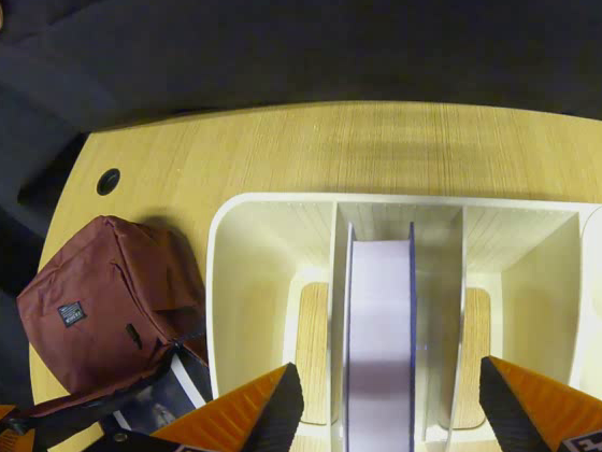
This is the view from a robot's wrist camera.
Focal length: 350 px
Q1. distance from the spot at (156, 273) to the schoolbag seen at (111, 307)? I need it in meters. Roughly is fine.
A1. Around 0.08 m.

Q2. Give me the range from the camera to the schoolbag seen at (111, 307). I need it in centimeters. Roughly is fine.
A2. I'd estimate 33 cm.

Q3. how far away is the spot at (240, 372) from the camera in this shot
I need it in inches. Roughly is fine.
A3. It's about 10 in away.

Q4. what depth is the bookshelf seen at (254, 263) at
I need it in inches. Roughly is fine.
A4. The depth is 11 in.

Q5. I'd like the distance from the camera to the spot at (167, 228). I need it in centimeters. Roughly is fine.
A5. Approximately 46 cm.

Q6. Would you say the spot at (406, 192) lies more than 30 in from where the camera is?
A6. Nope.

